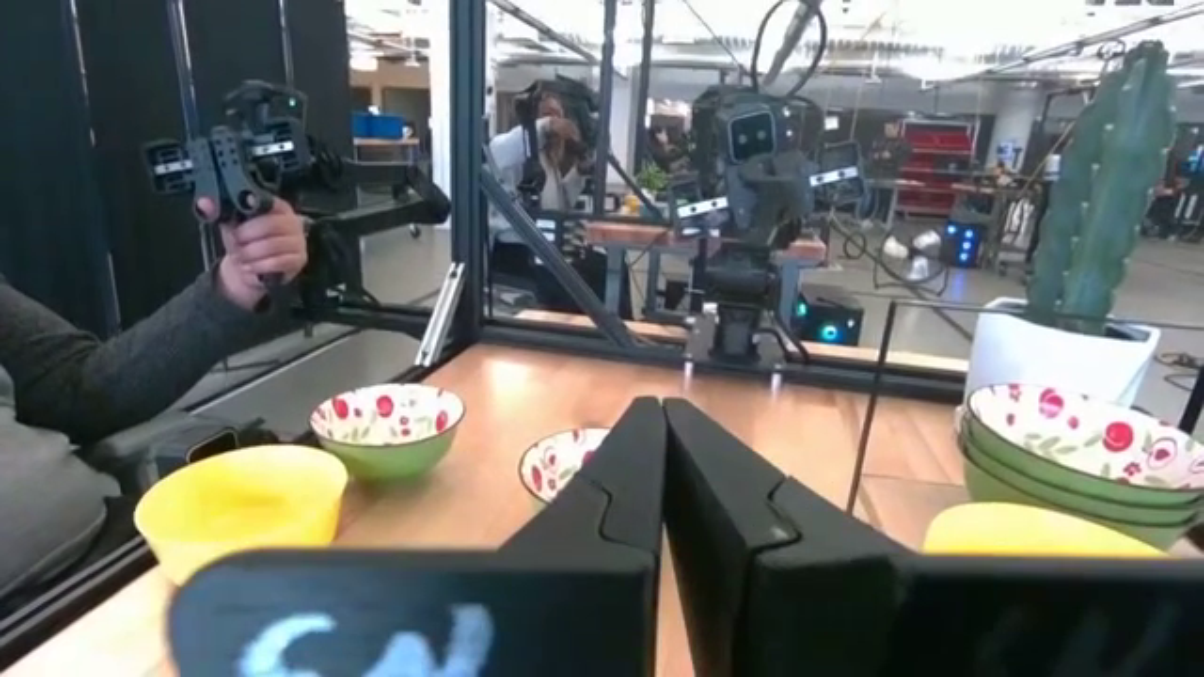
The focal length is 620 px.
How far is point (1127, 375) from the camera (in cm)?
54.3
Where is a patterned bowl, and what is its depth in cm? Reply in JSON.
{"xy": [386, 425], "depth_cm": 60.9}
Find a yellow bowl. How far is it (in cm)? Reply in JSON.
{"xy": [253, 499], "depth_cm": 47.4}
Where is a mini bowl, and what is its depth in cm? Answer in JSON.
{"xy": [1077, 440], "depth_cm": 42.9}
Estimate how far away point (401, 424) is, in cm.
61.1
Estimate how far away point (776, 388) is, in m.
0.817
